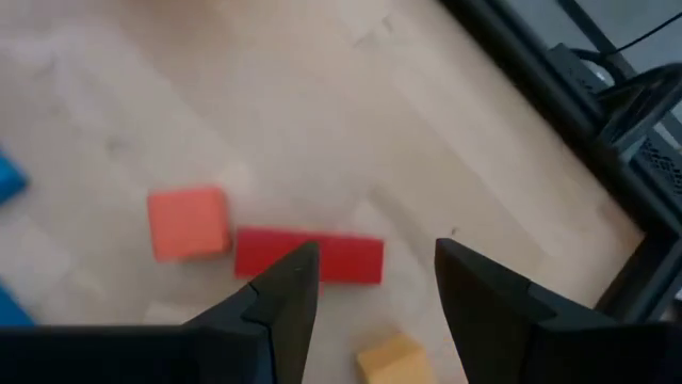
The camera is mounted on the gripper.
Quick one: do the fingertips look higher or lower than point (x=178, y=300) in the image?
higher
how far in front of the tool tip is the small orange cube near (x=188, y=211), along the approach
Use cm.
4.7
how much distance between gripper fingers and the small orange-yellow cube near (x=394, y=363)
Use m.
0.089
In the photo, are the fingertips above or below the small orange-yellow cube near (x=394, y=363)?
above
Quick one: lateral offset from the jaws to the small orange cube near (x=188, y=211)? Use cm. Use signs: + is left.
8.0
